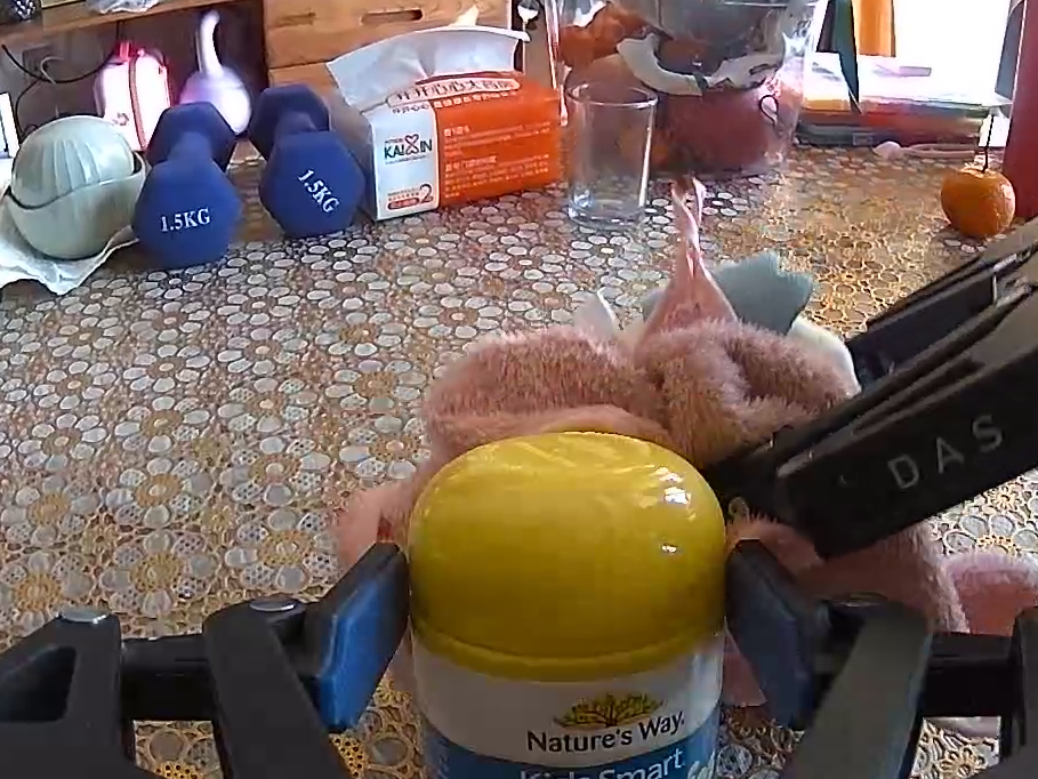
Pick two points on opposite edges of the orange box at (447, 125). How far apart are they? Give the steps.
True size: about 8.1 cm
Endpoints: (441, 77), (459, 204)
Size in the image = sqrt((459 - 441)^2 + (204 - 77)^2) = 128 px
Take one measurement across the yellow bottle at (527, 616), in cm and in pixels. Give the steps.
True size: about 5.0 cm
Endpoints: (412, 616), (723, 616)
Size in the image = 723 - 412 = 311 px
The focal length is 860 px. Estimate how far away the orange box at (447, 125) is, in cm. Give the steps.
Depth = focal length * true size / size in the image = 860 * 8.1 / 128 = 54.4 cm
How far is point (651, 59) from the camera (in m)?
0.57
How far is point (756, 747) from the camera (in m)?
0.22
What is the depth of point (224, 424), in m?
0.34
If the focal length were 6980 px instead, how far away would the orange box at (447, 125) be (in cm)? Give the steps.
Depth = focal length * true size / size in the image = 6980 * 8.1 / 128 = 441.7 cm
